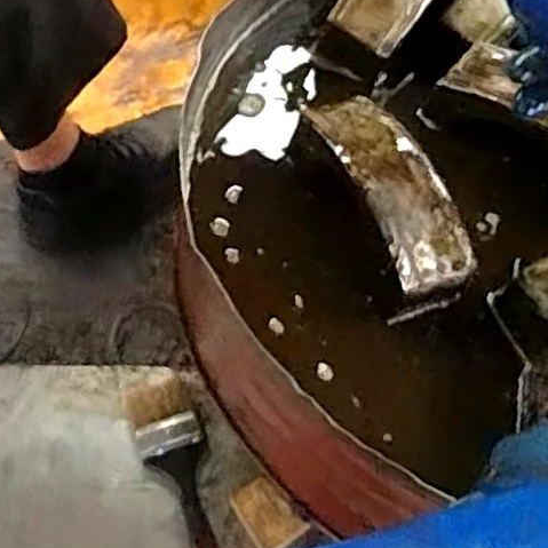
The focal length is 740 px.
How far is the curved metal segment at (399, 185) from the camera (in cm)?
52.7
